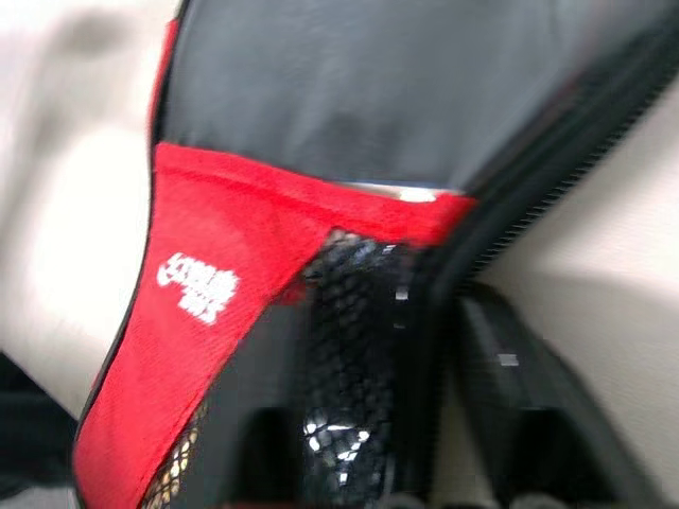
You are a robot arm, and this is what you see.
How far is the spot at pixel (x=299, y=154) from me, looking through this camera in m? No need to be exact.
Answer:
0.12 m
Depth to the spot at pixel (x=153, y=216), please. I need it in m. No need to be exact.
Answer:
0.13 m
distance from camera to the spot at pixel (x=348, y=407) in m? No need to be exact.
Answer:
0.08 m
